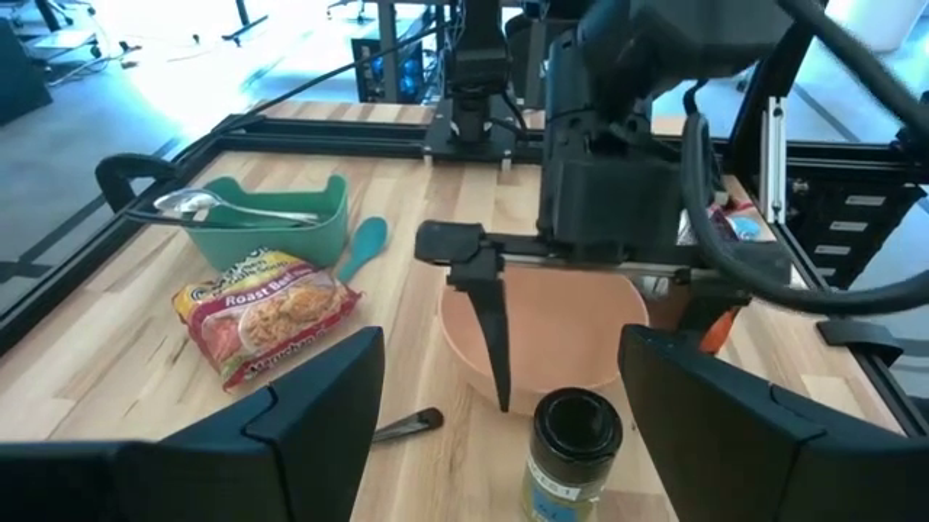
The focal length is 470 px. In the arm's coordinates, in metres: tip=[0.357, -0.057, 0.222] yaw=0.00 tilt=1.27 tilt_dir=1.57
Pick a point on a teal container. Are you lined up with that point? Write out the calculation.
Teal container: at (314, 244)
Spot straight below the gripper: below the picture
Error right in the picture ≈ -0.160 m
Error up in the picture ≈ 0.300 m
Picture right, in the arm's axes = (cos(yaw), sin(yaw)) = (cos(0.00), sin(0.00)) = (1.000, 0.000)
Picture up, in the arm's axes = (-sin(yaw), cos(yaw)) = (0.000, 1.000)
Move = error right × picture right + error up × picture up = -0.160 × (1.000, 0.000) + 0.300 × (0.000, 1.000) = (-0.160, 0.300) m
New position = tip + move = (0.357, -0.057) + (-0.160, 0.300) = (0.197, 0.243) m
Length of the move = √((-0.160)² + 0.300²) = 0.340 m
Lined up (within 0.02 m)? 0.340 ≥ 0.02, so no
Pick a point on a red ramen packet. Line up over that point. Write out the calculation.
Red ramen packet: at (256, 313)
Spot straight below the gripper: below the picture
Error right in the picture ≈ -0.178 m
Error up in the picture ≈ 0.197 m
Picture right, in the arm's axes = (cos(yaw), sin(yaw)) = (cos(0.00), sin(0.00)) = (1.000, 0.000)
Picture up, in the arm's axes = (-sin(yaw), cos(yaw)) = (0.000, 1.000)
Move = error right × picture right + error up × picture up = -0.178 × (1.000, 0.000) + 0.197 × (0.000, 1.000) = (-0.178, 0.197) m
New position = tip + move = (0.357, -0.057) + (-0.178, 0.197) = (0.179, 0.140) m
Length of the move = √((-0.178)² + 0.197²) = 0.266 m
Lined up to begin with (within 0.02 m)? 0.266 ≥ 0.02, so no
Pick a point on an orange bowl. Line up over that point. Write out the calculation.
Orange bowl: at (572, 306)
Spot straight below the gripper: below the picture
Error right in the picture ≈ 0.077 m
Error up in the picture ≈ 0.219 m
Picture right, in the arm's axes = (cos(yaw), sin(yaw)) = (cos(0.00), sin(0.00)) = (1.000, 0.000)
Picture up, in the arm's axes = (-sin(yaw), cos(yaw)) = (0.000, 1.000)
Move = error right × picture right + error up × picture up = 0.077 × (1.000, 0.000) + 0.219 × (0.000, 1.000) = (0.077, 0.219) m
New position = tip + move = (0.357, -0.057) + (0.077, 0.219) = (0.434, 0.162) m
Length of the move = √(0.077² + 0.219²) = 0.232 m
Lined up to begin with (within 0.02 m)? 0.232 ≥ 0.02, so no
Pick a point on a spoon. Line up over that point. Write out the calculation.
Spoon: at (369, 239)
Spot straight below the gripper: below the picture
Error right in the picture ≈ -0.117 m
Error up in the picture ≈ 0.346 m
Picture right, in the arm's axes = (cos(yaw), sin(yaw)) = (cos(0.00), sin(0.00)) = (1.000, 0.000)
Picture up, in the arm's axes = (-sin(yaw), cos(yaw)) = (0.000, 1.000)
Move = error right × picture right + error up × picture up = -0.117 × (1.000, 0.000) + 0.346 × (0.000, 1.000) = (-0.117, 0.346) m
New position = tip + move = (0.357, -0.057) + (-0.117, 0.346) = (0.240, 0.289) m
Length of the move = √((-0.117)² + 0.346²) = 0.365 m
Lined up to begin with (within 0.02 m)? 0.365 ≥ 0.02, so no
